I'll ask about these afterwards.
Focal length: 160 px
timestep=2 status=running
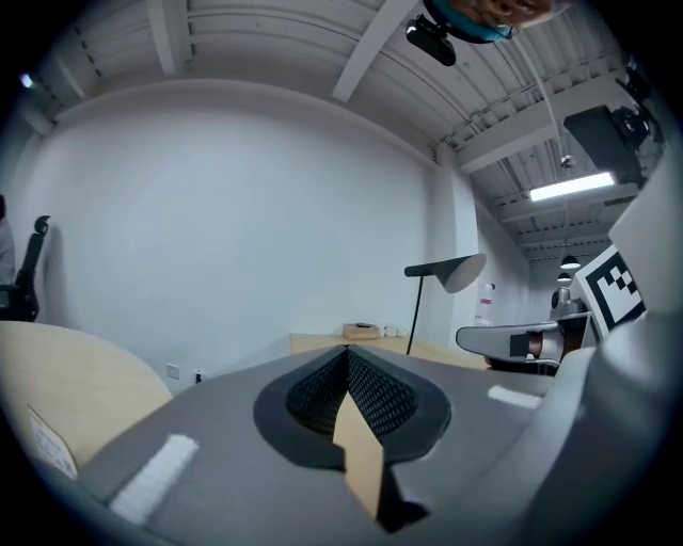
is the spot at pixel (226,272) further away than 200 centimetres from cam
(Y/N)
N

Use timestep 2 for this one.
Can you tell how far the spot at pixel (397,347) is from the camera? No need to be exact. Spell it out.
ninety-five centimetres

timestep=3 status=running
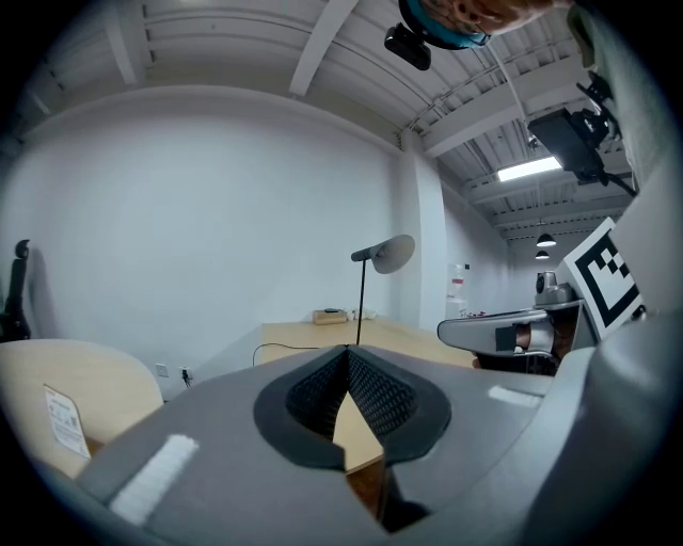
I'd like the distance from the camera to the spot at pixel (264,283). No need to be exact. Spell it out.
one hundred two centimetres

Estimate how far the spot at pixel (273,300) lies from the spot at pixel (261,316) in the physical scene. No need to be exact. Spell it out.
fourteen centimetres

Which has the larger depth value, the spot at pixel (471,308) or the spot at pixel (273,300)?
the spot at pixel (471,308)

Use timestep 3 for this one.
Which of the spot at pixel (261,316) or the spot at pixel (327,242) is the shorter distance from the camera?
the spot at pixel (261,316)

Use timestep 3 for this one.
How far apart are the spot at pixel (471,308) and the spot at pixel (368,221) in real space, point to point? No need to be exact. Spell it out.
two hundred ninety-three centimetres

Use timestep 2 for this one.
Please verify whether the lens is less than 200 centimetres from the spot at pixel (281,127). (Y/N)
Y

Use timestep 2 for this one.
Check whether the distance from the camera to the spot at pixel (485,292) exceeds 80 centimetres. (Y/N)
Y

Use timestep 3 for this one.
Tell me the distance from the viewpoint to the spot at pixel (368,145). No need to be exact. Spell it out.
one hundred forty-nine centimetres

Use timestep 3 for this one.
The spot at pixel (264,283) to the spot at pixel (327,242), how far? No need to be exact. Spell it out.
fifty-six centimetres

